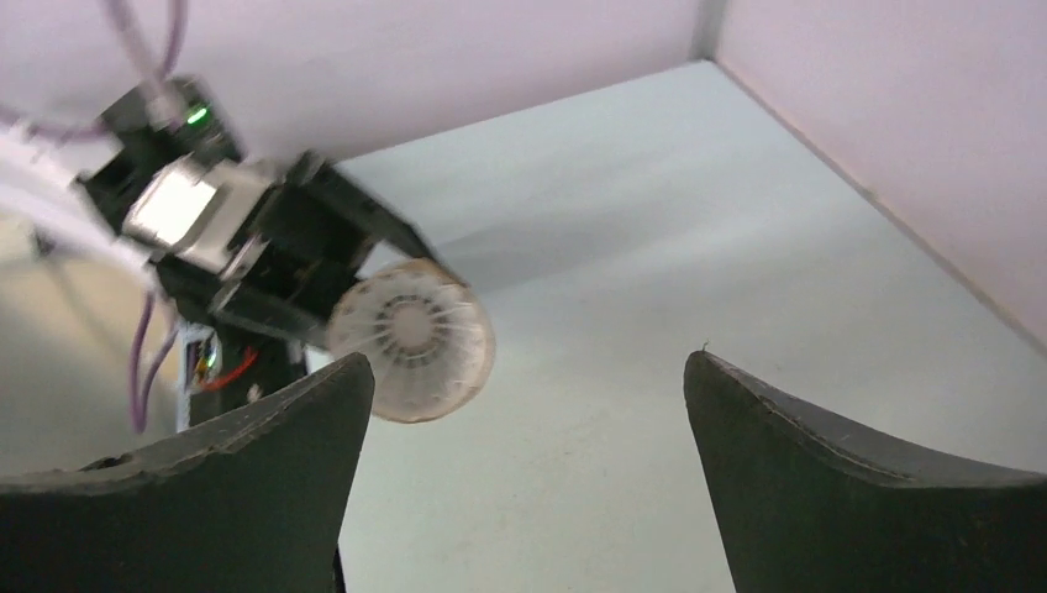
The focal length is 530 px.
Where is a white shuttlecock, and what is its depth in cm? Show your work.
Pixel: (409, 318)
Edges: (369, 278), (460, 406)
Apparent span = sqrt((460 - 369)**2 + (406 - 278)**2) = 157 px
Actual span ~ 6.6 cm
Depth = focal length * actual span / apparent span = 530 * 6.6 / 157 = 22.3 cm
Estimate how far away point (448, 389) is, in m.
0.226
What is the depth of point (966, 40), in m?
0.529
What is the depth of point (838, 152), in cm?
71.8
